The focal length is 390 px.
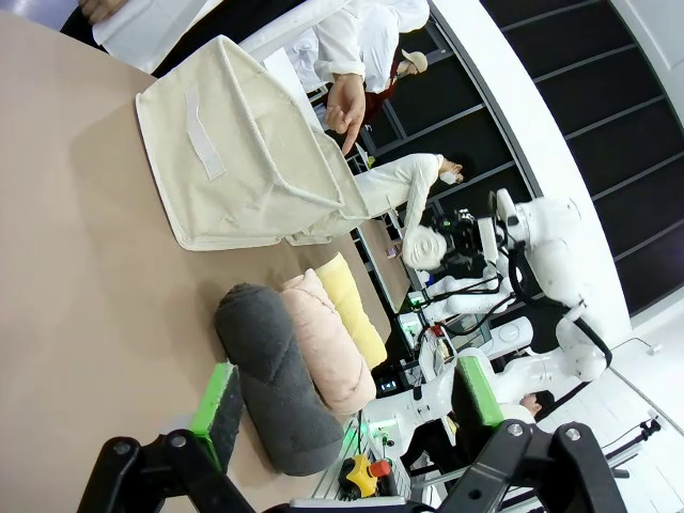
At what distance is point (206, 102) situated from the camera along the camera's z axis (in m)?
0.379

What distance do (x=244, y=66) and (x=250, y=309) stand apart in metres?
0.332

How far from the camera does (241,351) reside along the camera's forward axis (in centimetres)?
37.0

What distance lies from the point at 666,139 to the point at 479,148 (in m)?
2.410

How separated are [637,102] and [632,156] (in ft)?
2.177

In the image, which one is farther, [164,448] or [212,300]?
[212,300]

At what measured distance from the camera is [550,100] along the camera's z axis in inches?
138.75

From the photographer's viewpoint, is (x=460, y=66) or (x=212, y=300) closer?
(x=212, y=300)

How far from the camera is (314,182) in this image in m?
0.637

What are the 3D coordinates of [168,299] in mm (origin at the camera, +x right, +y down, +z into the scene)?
(-165, 35, 343)

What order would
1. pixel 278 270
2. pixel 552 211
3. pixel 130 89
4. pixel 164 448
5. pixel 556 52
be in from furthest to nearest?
1. pixel 556 52
2. pixel 552 211
3. pixel 278 270
4. pixel 130 89
5. pixel 164 448

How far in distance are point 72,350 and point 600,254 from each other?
4.662 meters

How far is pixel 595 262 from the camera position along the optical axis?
373.0 cm

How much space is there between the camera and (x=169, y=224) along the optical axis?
39.0cm

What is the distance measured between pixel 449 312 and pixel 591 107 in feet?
10.468

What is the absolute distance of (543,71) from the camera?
3466 mm

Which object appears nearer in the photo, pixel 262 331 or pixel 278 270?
pixel 262 331

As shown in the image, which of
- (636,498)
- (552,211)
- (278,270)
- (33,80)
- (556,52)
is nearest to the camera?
(33,80)

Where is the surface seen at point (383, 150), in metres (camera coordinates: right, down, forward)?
(0.459, -1.258, 4.191)

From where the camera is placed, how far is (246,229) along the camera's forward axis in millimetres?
441

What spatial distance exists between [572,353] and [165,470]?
928 millimetres

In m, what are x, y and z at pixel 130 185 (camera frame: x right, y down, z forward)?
(-0.215, -0.079, 0.350)

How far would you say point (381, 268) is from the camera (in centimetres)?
216.6
